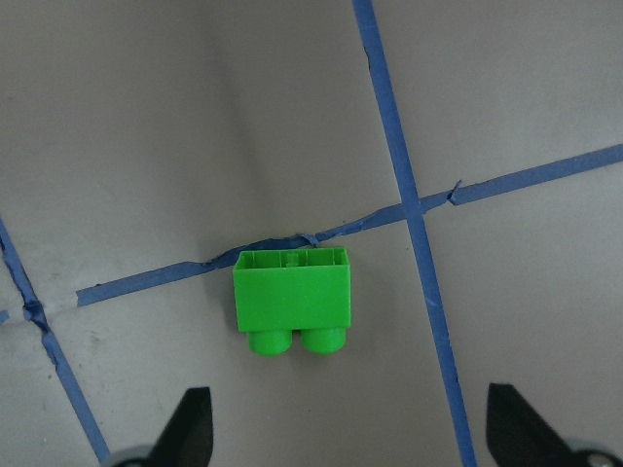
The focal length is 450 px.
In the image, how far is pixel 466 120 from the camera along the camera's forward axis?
252 millimetres

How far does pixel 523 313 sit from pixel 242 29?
0.775 ft

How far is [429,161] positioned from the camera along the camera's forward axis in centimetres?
25.8

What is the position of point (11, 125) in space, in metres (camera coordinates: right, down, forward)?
(-0.171, -0.058, 0.250)

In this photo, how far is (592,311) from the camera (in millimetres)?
283

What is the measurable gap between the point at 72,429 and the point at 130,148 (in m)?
0.195

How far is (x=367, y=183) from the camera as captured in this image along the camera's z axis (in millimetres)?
261

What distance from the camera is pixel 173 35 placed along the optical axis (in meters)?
0.240

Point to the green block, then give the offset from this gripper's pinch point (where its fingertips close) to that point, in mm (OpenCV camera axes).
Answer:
[291, 302], offset (-25, -21, 84)

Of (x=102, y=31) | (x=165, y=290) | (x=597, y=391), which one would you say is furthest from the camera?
(x=597, y=391)

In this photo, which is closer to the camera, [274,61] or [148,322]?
[274,61]

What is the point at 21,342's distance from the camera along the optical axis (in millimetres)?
284

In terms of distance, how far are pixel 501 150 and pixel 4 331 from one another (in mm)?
322

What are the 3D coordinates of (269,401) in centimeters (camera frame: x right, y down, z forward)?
(-3.2, 11.3, 29.7)

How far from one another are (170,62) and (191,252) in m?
0.108

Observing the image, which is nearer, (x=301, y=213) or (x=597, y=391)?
(x=301, y=213)

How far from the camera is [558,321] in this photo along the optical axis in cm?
28.4

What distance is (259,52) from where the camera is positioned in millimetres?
243
